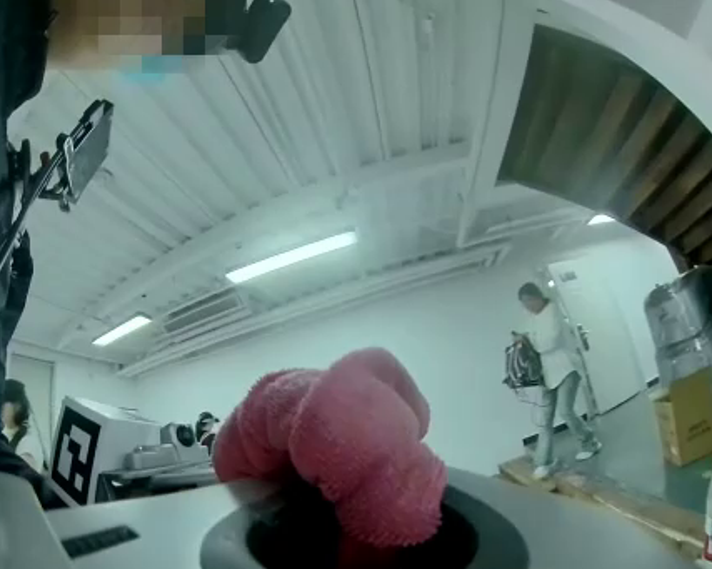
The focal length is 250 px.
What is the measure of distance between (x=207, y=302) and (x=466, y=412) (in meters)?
3.334

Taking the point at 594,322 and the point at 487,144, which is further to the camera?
the point at 594,322

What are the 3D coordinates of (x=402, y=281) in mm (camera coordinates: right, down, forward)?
(543, -47, 2935)

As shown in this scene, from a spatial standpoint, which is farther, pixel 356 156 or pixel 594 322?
pixel 594 322

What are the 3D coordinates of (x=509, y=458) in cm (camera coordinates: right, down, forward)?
(177.0, 190.5, 214.3)

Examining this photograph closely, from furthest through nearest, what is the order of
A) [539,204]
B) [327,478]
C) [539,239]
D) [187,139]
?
1. [539,239]
2. [539,204]
3. [187,139]
4. [327,478]

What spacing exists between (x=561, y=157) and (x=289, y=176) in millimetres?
2124

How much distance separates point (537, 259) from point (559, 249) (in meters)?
0.396

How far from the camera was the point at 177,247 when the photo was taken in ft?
7.033

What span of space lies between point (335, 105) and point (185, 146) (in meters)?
0.980

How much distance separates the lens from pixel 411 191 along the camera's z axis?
2.245m

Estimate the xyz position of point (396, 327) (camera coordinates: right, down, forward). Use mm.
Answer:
(490, 521, 3017)

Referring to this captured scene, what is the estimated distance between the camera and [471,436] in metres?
2.340

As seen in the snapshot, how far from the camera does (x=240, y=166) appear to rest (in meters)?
1.693

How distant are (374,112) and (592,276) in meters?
3.335

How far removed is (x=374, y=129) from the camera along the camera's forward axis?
169.7 cm

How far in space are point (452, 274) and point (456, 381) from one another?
4.329 feet

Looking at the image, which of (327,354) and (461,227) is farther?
(327,354)

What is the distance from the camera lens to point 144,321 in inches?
95.69

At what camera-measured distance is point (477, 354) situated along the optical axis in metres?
2.685

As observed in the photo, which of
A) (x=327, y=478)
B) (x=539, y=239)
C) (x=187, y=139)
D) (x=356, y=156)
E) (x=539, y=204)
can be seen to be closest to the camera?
(x=327, y=478)

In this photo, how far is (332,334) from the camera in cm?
314.1

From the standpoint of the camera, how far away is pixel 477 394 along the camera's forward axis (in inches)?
98.71
